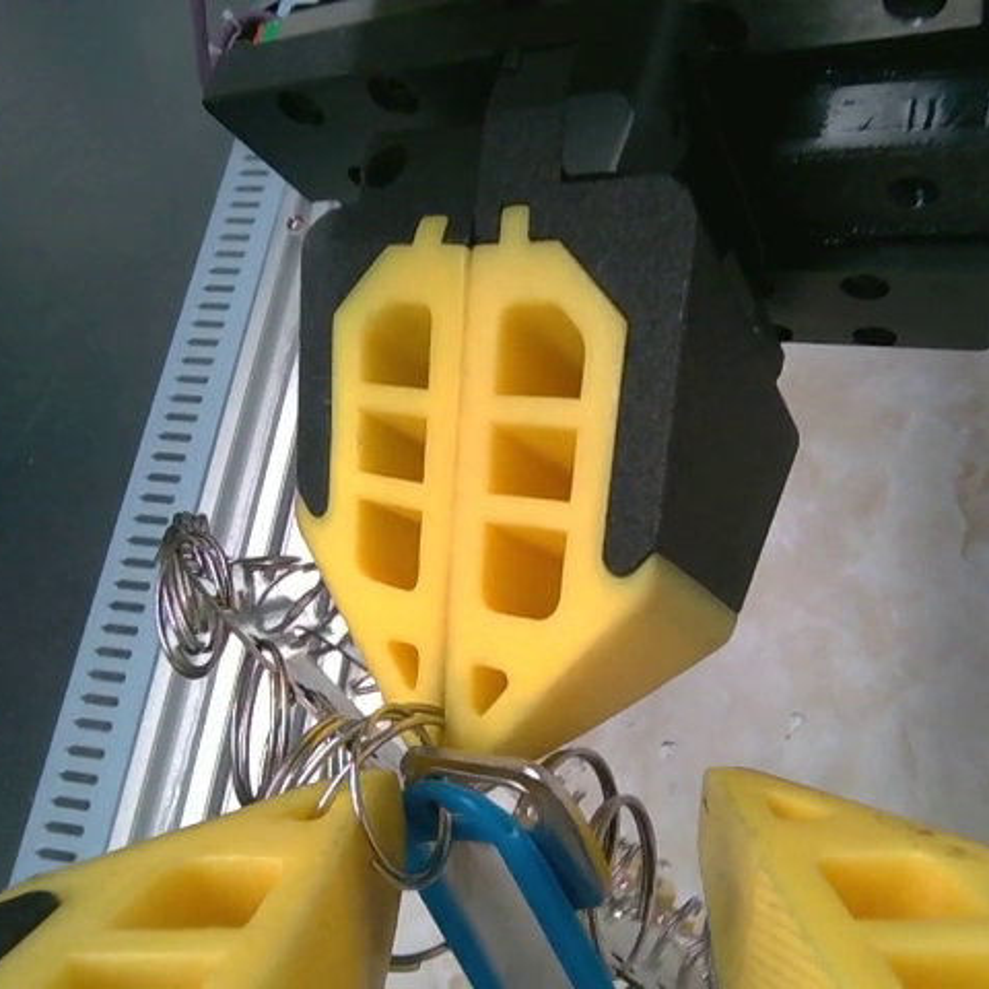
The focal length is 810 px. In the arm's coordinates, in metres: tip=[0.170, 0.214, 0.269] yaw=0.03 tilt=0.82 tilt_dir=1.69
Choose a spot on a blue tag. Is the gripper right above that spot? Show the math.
Blue tag: pixel (501, 907)
Going straight down, the gripper lands at: (552, 809)
Error right in the image ~ -0.007 m
Error up in the image ~ -0.011 m
Image right, in the arm's axes = (cos(yaw), sin(yaw)) = (cos(0.03), sin(0.03)) = (1.000, 0.030)
Image up, in the arm's axes = (-sin(yaw), cos(yaw)) = (-0.030, 1.000)
Move = error right * image right + error up * image up = -0.007 * (1.000, 0.030) + (-0.011) * (-0.030, 1.000) = (-0.007, -0.011) m
Target = tip + move = (0.170, 0.214) + (-0.007, -0.011) = (0.163, 0.203) m
Distance to move = sqrt((-0.007)**2 + (-0.011)**2) = 0.013 m
Lined up (within 0.02 m)? 0.013 < 0.02, so yes
